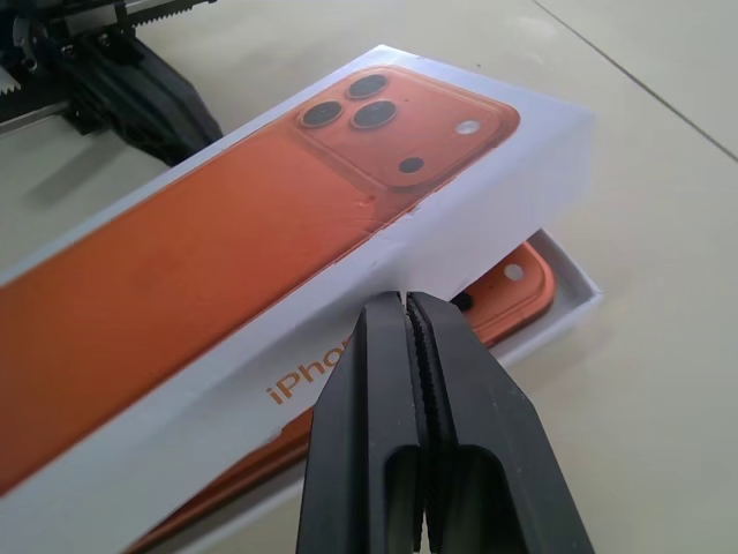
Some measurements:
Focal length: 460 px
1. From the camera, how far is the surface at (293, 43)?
24.8 centimetres
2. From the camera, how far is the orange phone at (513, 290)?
13.2 centimetres
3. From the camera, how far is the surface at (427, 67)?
14.7 centimetres
